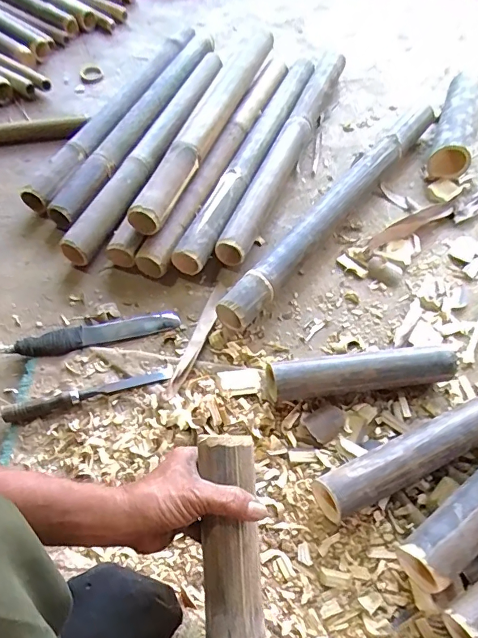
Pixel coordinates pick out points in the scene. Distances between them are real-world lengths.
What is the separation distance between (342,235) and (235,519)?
0.579 meters

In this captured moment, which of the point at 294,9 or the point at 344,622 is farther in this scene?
the point at 294,9

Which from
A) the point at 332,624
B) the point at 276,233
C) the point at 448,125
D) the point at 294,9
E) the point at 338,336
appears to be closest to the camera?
the point at 332,624

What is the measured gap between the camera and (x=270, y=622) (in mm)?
474

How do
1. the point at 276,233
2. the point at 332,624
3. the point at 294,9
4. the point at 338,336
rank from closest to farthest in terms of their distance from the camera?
the point at 332,624 → the point at 338,336 → the point at 276,233 → the point at 294,9

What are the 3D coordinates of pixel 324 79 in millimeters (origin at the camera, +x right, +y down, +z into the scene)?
(173, -495, 1028)

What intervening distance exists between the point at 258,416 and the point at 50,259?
0.456m

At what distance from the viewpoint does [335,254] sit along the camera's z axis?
31.92 inches

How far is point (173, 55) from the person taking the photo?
1.034 meters

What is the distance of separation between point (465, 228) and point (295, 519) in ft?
2.003

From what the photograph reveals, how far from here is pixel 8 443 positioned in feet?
1.874

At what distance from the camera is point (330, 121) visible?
102.9 cm

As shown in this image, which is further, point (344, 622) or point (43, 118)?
point (43, 118)

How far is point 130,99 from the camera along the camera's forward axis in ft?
3.130

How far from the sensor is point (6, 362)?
25.29 inches

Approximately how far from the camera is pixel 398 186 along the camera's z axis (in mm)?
917

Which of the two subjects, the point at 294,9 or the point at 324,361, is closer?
the point at 324,361

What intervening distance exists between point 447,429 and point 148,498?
39.8 centimetres

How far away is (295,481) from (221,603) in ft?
0.733

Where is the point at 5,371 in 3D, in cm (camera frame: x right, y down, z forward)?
(-36.0, 8.3, 63.8)

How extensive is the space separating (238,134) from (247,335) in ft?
1.425

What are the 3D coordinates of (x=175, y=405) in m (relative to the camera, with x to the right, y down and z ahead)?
(-0.092, 0.128, 0.616)

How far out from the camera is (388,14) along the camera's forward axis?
1305 millimetres
